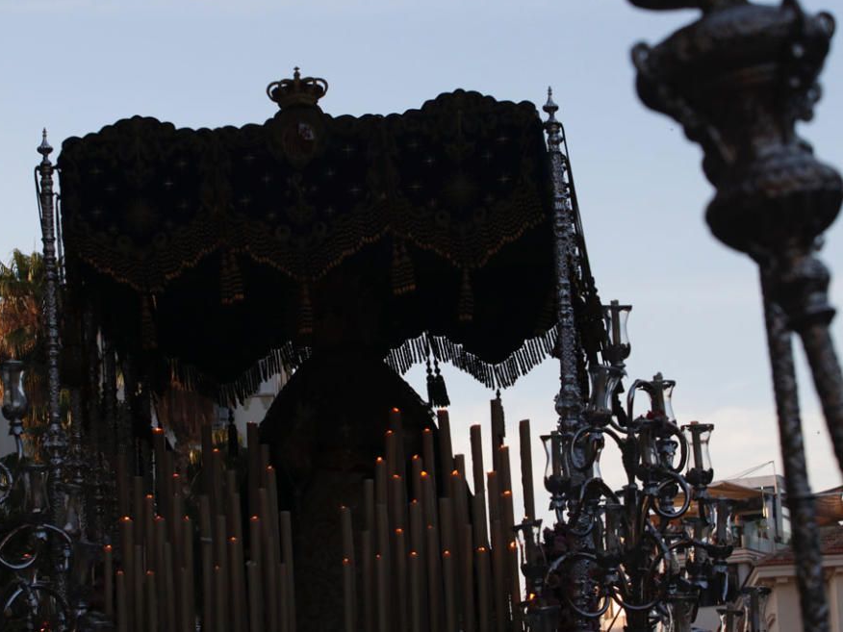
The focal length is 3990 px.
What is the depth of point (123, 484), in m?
19.67
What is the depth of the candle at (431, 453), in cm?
1907.8
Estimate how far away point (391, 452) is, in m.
19.19
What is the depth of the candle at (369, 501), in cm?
1862.5
